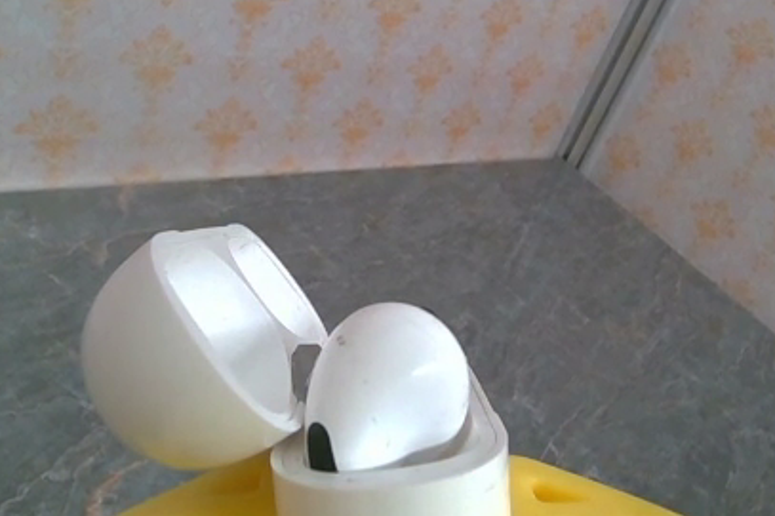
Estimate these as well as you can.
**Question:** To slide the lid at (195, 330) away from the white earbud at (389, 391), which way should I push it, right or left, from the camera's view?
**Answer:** Left

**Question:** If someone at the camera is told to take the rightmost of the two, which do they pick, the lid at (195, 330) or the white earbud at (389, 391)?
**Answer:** The white earbud

